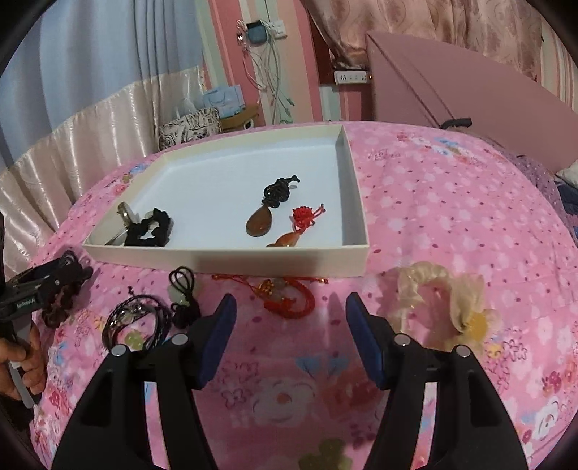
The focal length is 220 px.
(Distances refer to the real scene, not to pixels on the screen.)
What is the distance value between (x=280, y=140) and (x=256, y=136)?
3.9 centimetres

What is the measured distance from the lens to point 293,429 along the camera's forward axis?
87 millimetres

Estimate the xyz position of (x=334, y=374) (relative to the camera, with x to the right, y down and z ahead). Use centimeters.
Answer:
(2.5, 7.8, 10.8)

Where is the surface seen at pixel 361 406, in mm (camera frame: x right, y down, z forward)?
(39, 91, 90)

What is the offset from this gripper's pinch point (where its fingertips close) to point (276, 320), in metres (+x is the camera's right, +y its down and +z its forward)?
(-0.010, 0.018, 0.010)

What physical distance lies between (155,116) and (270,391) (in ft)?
2.799

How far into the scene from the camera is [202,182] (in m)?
0.297

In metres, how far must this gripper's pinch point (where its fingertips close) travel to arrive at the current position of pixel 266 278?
0.041

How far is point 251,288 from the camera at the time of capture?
161 mm

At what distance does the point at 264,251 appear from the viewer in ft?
0.473

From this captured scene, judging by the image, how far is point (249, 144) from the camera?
329 mm

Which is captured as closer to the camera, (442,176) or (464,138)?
(442,176)

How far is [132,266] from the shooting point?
19.8cm

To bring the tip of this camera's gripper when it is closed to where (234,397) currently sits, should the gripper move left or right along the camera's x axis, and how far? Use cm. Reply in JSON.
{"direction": "left", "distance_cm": 3.3}

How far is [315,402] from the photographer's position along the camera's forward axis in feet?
0.320

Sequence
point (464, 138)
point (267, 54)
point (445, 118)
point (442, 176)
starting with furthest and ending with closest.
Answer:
point (267, 54)
point (445, 118)
point (464, 138)
point (442, 176)

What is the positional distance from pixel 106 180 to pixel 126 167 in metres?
0.072

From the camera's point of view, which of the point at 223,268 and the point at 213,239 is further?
the point at 213,239

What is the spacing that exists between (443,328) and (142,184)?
0.427 m

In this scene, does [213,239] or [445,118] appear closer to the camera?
[213,239]

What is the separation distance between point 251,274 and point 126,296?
0.134 m

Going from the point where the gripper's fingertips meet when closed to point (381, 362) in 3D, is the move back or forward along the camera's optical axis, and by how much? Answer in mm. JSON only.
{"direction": "back", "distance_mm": 64}

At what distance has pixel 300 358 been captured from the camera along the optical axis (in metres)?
0.118

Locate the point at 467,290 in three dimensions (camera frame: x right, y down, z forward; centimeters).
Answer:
(9.9, 2.9, 9.2)

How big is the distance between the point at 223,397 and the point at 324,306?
0.089m

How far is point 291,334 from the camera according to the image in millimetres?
130

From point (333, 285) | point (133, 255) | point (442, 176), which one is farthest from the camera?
point (442, 176)
